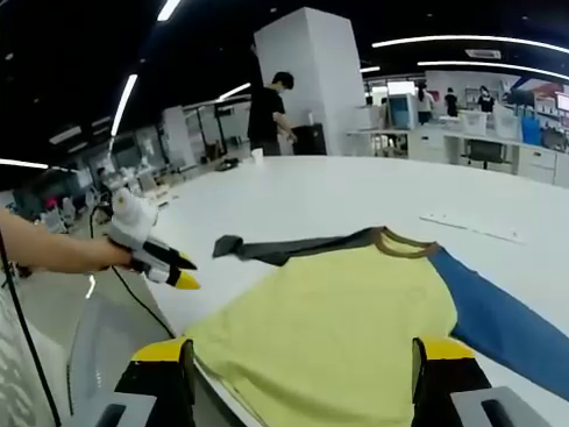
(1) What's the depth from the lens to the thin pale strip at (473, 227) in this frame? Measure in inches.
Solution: It's roughly 18.1 inches from the lens.
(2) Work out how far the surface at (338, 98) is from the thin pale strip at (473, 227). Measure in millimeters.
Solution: approx 2914 millimeters
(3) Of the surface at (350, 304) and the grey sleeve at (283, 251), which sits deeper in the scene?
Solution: The farther one is the grey sleeve at (283, 251).
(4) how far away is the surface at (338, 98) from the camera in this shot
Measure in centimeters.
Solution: It's 292.1 centimeters away.
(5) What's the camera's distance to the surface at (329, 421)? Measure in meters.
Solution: I'd say 0.186 meters.
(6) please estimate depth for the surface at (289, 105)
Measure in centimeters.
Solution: Roughly 318.1 centimeters.
